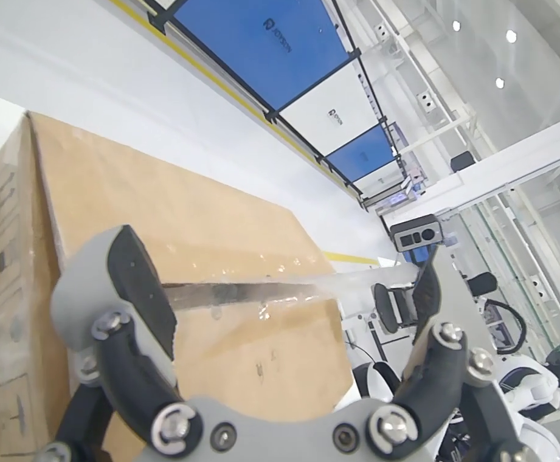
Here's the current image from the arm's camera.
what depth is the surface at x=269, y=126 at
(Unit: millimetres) 3170 millimetres
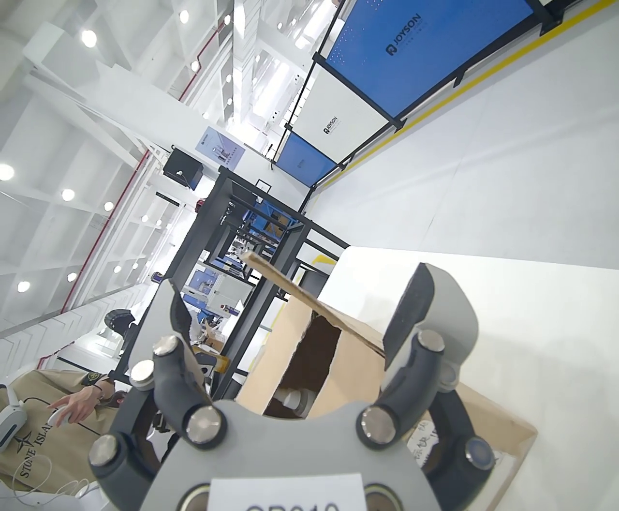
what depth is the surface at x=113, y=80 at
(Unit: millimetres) 2741 millimetres
